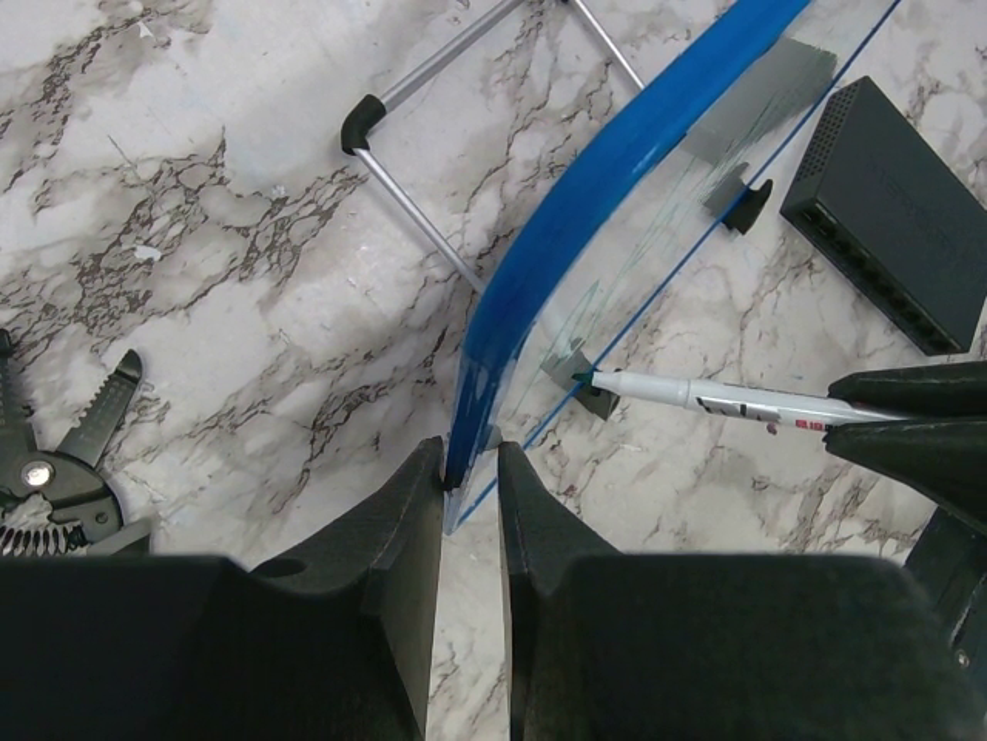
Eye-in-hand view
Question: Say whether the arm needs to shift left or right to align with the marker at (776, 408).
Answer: Right.

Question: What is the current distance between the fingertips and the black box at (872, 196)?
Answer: About 32.8 cm.

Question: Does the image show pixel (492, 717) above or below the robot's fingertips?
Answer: Below.

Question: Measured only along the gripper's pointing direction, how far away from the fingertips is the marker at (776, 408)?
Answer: About 2.6 cm.

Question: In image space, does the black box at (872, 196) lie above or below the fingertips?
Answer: Above.

